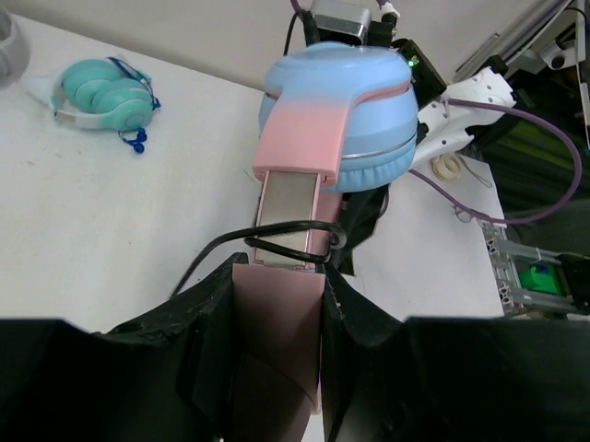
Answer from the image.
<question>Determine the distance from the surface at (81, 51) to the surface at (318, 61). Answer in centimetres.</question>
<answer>67.9 cm</answer>
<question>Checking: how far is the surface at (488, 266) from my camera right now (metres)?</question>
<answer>0.827 m</answer>
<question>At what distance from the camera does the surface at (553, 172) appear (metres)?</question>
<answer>2.926 m</answer>
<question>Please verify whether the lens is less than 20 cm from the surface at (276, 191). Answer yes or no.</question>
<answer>Yes</answer>
